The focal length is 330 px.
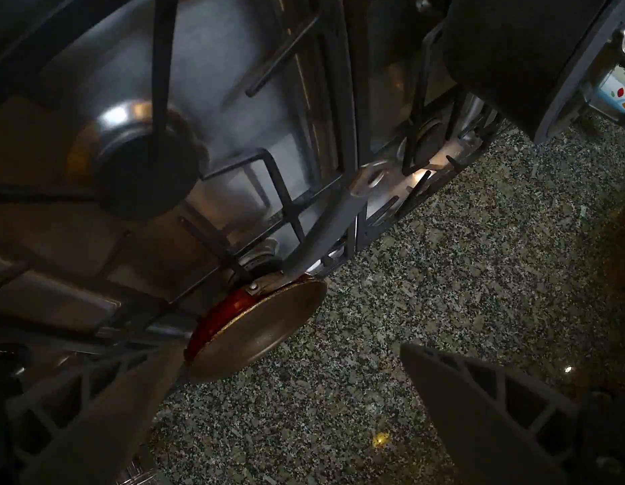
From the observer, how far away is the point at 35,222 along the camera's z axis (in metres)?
0.17

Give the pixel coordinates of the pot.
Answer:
(519, 24)

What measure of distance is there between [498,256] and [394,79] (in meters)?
0.42

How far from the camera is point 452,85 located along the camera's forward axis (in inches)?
13.17

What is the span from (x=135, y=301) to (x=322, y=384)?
35.9cm

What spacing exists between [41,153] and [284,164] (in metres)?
0.18

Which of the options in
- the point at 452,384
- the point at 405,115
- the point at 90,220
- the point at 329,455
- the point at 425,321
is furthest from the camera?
the point at 425,321

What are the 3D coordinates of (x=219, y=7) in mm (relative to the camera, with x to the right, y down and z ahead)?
(-50, -129, 165)

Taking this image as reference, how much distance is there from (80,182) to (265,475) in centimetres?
52.5

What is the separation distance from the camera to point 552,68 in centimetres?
17.9

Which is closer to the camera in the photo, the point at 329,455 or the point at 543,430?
the point at 543,430

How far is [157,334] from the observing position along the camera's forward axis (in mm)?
333

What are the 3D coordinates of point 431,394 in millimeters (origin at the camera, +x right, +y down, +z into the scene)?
(34, 43, 90)

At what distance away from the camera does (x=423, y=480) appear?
0.45 m

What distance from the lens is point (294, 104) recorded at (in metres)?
0.25

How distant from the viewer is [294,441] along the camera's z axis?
1.639 feet

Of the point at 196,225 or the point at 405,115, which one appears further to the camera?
the point at 405,115

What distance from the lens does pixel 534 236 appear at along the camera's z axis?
1.876 ft
